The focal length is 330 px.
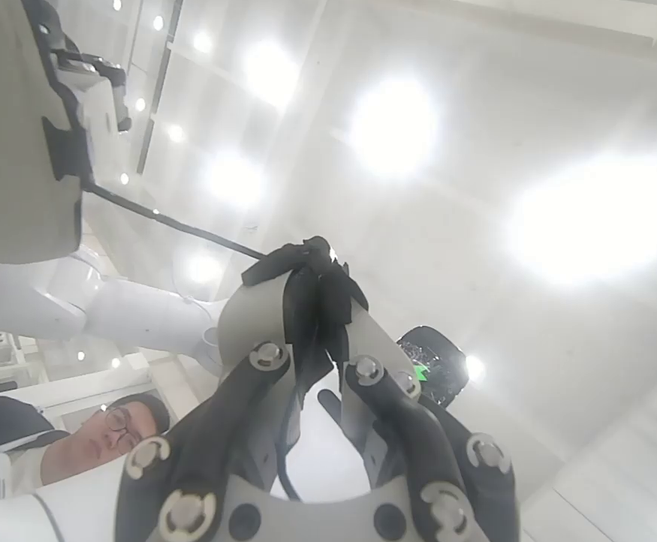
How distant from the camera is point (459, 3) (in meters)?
4.449

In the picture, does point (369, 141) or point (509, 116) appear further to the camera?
point (369, 141)

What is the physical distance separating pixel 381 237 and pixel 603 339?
10.140 feet

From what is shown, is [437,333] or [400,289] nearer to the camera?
[437,333]

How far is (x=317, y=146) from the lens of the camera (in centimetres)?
519.4

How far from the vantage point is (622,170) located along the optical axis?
4.001 metres

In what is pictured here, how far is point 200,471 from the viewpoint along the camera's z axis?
65 millimetres

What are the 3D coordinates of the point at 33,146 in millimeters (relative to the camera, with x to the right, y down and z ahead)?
(-57, -24, 66)

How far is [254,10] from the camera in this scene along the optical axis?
507.4 cm

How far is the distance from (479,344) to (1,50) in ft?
17.328

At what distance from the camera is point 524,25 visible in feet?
13.974

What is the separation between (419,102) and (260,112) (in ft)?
7.568

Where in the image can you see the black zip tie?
[180, 225]

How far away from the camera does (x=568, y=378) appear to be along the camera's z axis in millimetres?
4333

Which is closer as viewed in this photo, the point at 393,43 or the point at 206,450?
the point at 206,450

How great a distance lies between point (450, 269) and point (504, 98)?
225.6 cm

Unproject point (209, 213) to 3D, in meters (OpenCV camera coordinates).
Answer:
(-1.962, -0.928, 5.540)

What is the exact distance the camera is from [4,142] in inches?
2.57
